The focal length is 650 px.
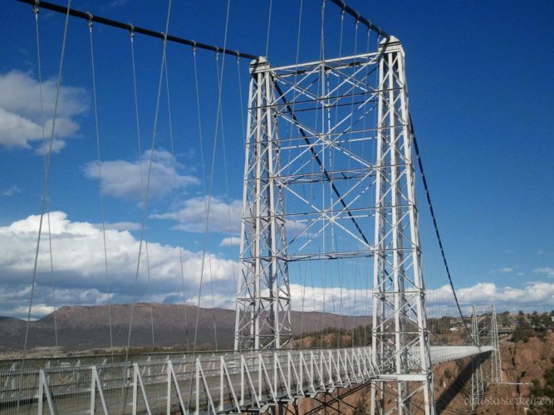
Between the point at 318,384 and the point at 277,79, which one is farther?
the point at 277,79

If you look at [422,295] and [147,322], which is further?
[147,322]

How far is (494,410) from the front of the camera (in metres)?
50.2

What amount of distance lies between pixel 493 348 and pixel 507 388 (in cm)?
657

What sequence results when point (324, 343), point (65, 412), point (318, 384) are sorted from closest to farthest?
point (65, 412)
point (318, 384)
point (324, 343)

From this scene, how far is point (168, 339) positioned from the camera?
6180 centimetres

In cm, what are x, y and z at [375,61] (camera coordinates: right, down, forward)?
(299, -448, 1992)

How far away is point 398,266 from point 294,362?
202 inches

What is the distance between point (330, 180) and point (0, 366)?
12726 mm

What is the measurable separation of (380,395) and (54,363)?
1251cm

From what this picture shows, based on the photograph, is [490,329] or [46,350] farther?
[490,329]

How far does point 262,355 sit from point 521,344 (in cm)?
6775

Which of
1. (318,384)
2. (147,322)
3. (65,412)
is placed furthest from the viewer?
(147,322)

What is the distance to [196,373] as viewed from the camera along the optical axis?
31.7 ft

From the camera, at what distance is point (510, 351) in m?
73.9

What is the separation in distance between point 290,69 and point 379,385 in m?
10.2

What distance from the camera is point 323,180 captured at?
20.4 m

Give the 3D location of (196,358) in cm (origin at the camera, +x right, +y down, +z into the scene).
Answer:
(-122, 230, 988)

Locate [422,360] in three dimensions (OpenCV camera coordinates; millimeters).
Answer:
(4048, 4266, 18149)

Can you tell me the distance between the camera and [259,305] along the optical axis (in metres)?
19.1

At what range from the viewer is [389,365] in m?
19.3

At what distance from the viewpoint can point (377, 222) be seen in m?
18.7

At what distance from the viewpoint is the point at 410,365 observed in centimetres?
1891
